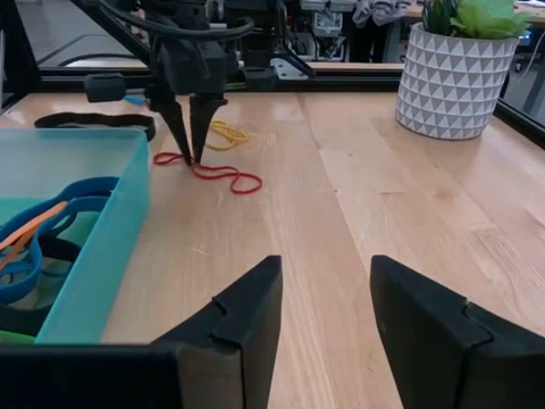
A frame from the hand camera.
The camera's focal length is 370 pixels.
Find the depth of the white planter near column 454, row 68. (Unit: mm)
Close to 435 millimetres.
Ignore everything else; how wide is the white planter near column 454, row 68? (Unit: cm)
The white planter near column 454, row 68: about 12.0 centimetres.
